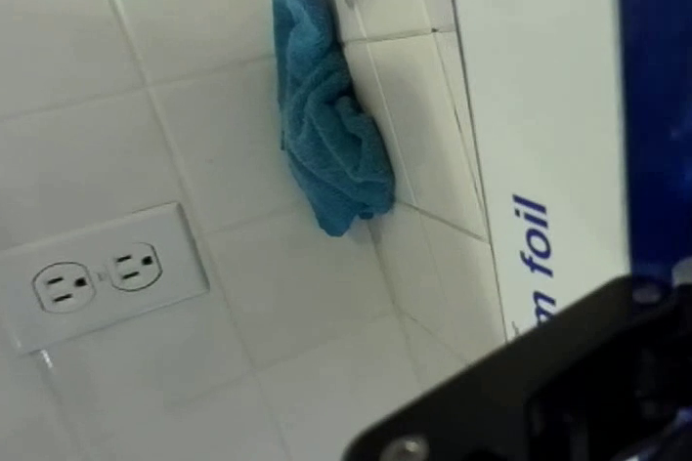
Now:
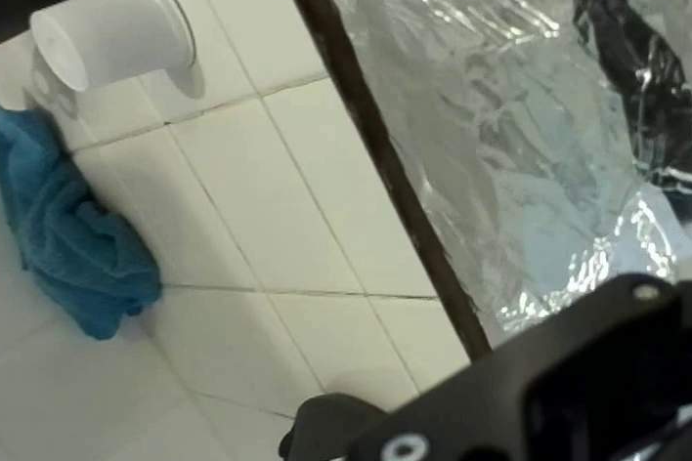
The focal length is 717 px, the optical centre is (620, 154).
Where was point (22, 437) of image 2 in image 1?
[248, 308]
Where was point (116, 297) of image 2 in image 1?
[352, 199]
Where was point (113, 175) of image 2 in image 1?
[374, 75]
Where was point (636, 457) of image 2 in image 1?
moved
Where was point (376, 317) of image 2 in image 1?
hidden
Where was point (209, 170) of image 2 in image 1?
[465, 93]
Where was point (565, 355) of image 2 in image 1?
on the gripper
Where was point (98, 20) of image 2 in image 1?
out of view
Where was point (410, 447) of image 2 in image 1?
on the gripper
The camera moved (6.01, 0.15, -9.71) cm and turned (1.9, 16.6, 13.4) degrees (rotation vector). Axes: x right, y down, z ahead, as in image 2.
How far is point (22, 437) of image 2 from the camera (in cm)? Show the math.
Same point in image 1: (248, 308)
Lens distortion: small
Without the rotation = (248, 308) rotated by (-1.9, -16.6, -13.4) degrees = (-11, 500)
Disparity in y = 500 - 437 = 63 px
Pixels from centre = 500 - 154 = 346 px
Depth = (focal length · move down - pixels from centre · move ahead) / disparity = (717 · 0.15 - 346 · (-9.71)) / 63 = (107.55 - (-3359.66)) / 63 = 3467.21 / 63 = 55.0 cm
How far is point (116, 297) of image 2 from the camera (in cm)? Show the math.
Same point in image 1: (352, 199)
Lens distortion: small
Without the rotation = (352, 199) rotated by (-1.9, -16.6, -13.4) degrees = (104, 331)
Disparity in y = 331 - 297 = 34 px
Pixels from centre = 331 - 154 = 177 px
Depth = (focal length · move down - pixels from centre · move ahead) / disparity = (717 · 0.15 - 177 · (-9.71)) / 34 = (107.55 - (-1718.67)) / 34 = 1826.22 / 34 = 53.7 cm
